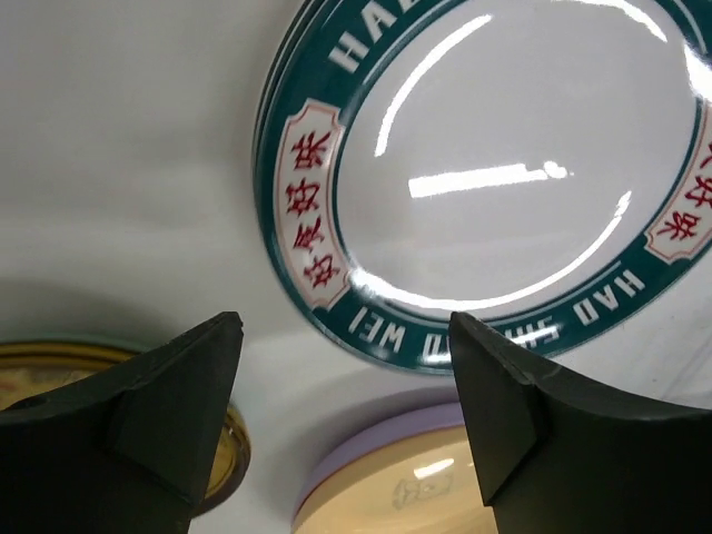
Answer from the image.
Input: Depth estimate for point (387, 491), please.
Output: 0.299 m.
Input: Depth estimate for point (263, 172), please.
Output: 0.139 m.
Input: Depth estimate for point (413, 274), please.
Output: 0.191 m.
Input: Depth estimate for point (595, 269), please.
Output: 0.198 m.
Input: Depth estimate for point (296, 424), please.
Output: 0.260 m.
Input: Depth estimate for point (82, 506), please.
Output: 0.069 m.
